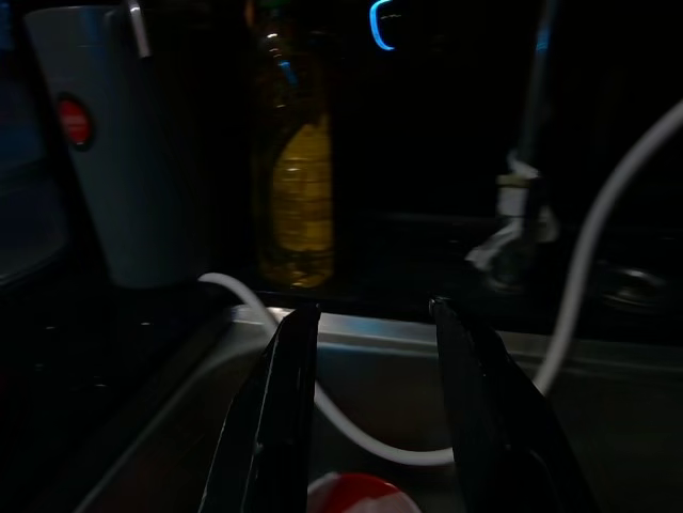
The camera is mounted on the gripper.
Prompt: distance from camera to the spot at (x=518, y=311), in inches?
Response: I'd say 14.6 in.

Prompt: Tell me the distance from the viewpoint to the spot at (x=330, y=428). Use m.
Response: The depth is 0.386 m.

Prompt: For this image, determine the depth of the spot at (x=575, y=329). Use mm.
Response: 355 mm, roughly.

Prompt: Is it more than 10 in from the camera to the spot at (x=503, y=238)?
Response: Yes.

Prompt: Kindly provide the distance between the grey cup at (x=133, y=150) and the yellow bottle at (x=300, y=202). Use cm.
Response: Approximately 15.0 cm.

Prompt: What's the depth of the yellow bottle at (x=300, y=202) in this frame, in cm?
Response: It's 41.1 cm away.

